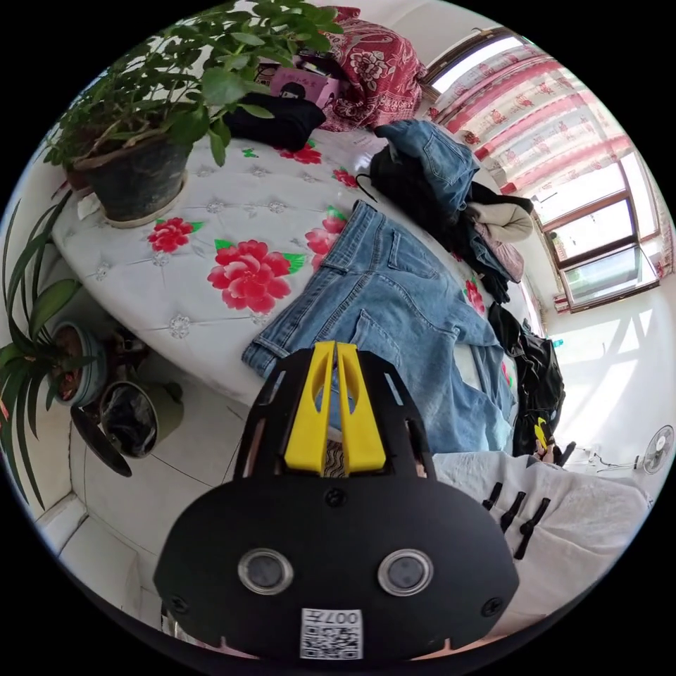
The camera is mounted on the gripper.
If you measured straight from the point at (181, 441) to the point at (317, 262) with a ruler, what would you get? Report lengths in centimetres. Looks like 112.7 centimetres.
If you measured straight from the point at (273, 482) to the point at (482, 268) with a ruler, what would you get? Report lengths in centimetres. Looks like 90.6 centimetres.
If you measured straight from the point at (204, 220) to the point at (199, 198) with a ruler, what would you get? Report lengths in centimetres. Looks like 6.7 centimetres.
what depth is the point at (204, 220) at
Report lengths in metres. Estimated at 0.257 metres.
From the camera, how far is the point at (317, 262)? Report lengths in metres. It's 0.344 metres away.
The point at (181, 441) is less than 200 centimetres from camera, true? yes
